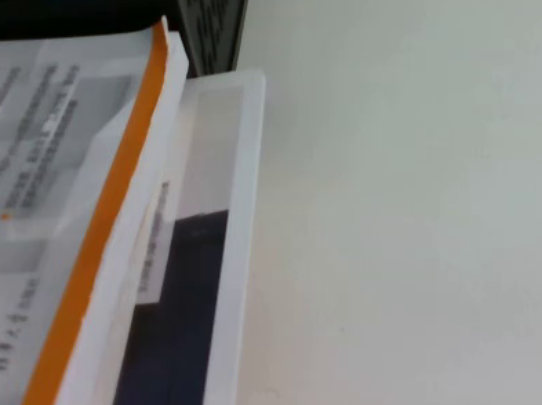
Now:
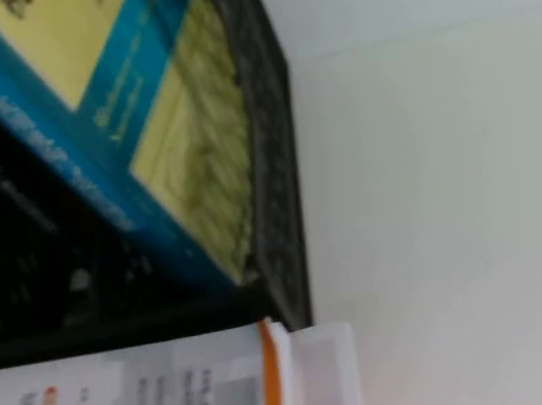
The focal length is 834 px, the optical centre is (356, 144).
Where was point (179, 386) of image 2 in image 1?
[37, 78]
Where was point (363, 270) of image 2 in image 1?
[295, 77]
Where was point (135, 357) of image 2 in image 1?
out of view
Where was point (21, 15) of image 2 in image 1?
out of view
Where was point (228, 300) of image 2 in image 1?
out of view
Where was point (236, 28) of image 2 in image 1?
out of view
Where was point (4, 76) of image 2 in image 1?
out of view
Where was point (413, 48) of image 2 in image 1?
out of view
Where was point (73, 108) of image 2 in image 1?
out of view
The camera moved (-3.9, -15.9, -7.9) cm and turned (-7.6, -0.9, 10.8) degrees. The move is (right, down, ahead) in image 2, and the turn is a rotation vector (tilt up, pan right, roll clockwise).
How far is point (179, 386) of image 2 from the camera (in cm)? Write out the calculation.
In image 1: (37, 78)
Lens distortion: small
With the camera's turn undone = (37, 78) rotated by (7.6, 0.9, -10.8) degrees = (30, 27)
Disparity in y = 27 - 386 = -359 px
Pixels from centre = 27 - 144 = -117 px
Depth = (focal length * move down - pixels from centre * move ahead) / disparity = (834 * (-15.9) - (-117) * (-7.9)) / (-359) = (-13260.6 - 924.3) / (-359) = -14184.9 / (-359) = 39.5 cm
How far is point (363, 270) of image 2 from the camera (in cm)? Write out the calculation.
In image 1: (295, 77)
Lens distortion: small
With the camera's turn undone = (295, 77) rotated by (7.6, 0.9, -10.8) degrees = (285, -24)
Disparity in y = -24 - 270 = -294 px
Pixels from centre = -24 - 144 = -168 px
Depth = (focal length * move down - pixels from centre * move ahead) / disparity = (834 * (-15.9) - (-168) * (-7.9)) / (-294) = (-13260.6 - 1327.2) / (-294) = -14587.8 / (-294) = 49.6 cm
